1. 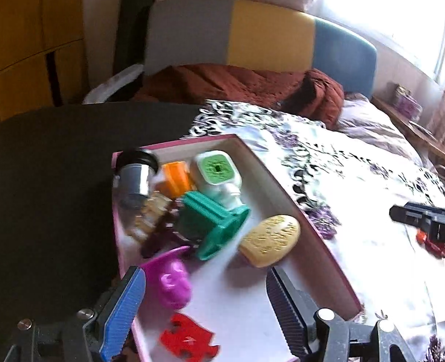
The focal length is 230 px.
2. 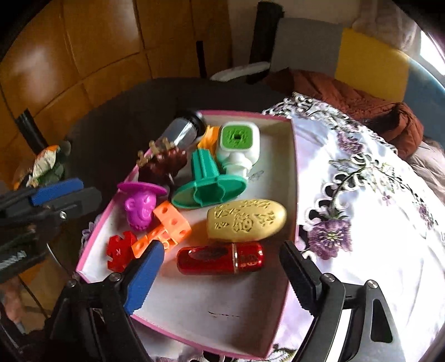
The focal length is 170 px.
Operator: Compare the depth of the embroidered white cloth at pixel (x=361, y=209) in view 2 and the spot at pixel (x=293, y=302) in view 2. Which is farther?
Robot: The embroidered white cloth at pixel (x=361, y=209) in view 2, I'd say.
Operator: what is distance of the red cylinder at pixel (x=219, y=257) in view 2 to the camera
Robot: Somewhere near 0.127 meters.
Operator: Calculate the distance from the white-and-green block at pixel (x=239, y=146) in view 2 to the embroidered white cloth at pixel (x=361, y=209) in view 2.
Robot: The distance is about 0.177 meters.
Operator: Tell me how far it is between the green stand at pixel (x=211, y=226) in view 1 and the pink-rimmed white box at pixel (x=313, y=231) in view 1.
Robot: My estimate is 0.107 meters.
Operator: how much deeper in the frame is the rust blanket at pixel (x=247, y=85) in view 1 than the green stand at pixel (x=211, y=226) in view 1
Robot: I'd say 0.559 meters.
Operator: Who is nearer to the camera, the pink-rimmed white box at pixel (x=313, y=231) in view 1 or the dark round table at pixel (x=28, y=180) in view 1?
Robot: The pink-rimmed white box is in front.
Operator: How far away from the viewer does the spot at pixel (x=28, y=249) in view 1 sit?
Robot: Depth: 0.185 meters.
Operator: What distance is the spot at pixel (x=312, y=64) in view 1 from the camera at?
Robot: It's 0.872 meters away.
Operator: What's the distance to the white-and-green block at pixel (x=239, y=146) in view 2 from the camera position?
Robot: Roughly 0.183 meters.
